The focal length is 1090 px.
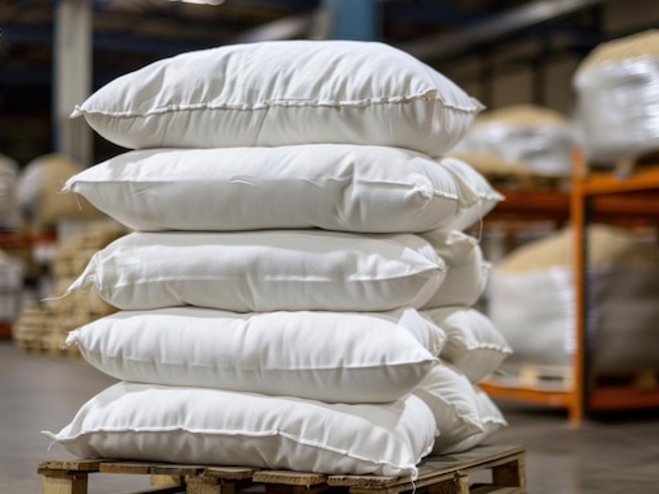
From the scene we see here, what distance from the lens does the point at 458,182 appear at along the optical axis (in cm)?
371

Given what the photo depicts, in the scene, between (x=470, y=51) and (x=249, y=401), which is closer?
(x=249, y=401)

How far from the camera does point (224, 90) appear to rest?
335 centimetres

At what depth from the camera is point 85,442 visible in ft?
10.7

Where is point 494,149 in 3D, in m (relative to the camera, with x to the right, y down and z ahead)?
(1.41, -0.83, 9.36)

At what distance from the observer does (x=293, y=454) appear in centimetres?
304

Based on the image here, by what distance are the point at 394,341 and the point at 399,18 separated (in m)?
14.4

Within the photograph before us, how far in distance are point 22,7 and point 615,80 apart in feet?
43.7

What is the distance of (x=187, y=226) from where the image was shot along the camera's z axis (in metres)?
3.39

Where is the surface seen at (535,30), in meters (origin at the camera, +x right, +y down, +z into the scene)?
(3.32, -3.49, 17.66)

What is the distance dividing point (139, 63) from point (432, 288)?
18696mm

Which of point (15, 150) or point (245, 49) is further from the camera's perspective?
point (15, 150)

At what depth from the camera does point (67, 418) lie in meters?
5.96

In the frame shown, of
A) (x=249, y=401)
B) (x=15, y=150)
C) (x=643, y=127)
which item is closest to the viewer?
(x=249, y=401)

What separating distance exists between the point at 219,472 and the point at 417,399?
652mm

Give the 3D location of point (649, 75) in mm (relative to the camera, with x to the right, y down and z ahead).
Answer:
(1621, -872, 5548)

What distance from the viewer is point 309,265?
10.4ft

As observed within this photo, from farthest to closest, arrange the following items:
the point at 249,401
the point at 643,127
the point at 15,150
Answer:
the point at 15,150 > the point at 643,127 > the point at 249,401

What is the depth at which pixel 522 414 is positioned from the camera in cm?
653

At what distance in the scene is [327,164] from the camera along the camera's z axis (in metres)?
3.17

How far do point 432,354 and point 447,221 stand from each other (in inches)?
24.7

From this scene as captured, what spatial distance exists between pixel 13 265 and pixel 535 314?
9256 mm

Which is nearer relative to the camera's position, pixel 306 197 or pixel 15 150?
pixel 306 197
